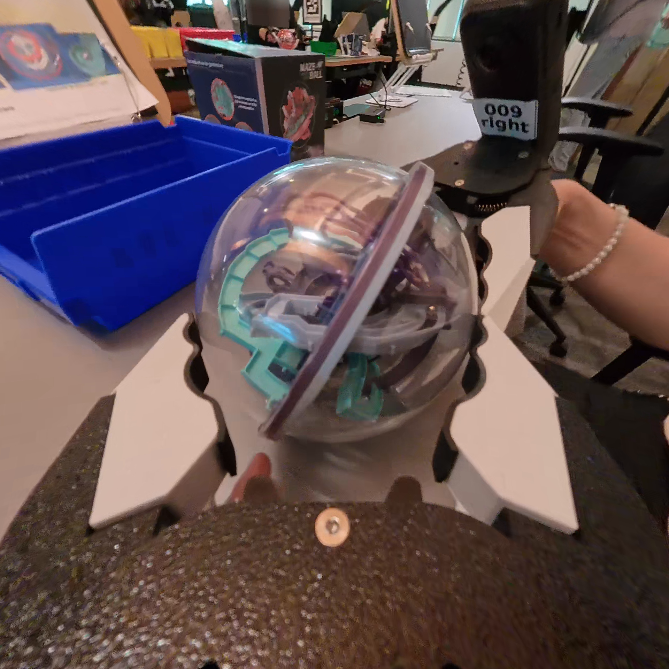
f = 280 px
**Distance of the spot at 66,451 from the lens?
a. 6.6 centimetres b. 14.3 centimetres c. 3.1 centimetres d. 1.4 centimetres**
a. 6.6 centimetres

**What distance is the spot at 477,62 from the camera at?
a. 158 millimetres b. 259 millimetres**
a. 158 millimetres

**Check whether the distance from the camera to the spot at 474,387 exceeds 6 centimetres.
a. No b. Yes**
b. Yes

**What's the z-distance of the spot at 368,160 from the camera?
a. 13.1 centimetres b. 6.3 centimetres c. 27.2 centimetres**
a. 13.1 centimetres

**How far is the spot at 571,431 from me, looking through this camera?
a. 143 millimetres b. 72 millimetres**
b. 72 millimetres

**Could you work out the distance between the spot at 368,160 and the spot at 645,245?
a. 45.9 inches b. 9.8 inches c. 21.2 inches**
b. 9.8 inches

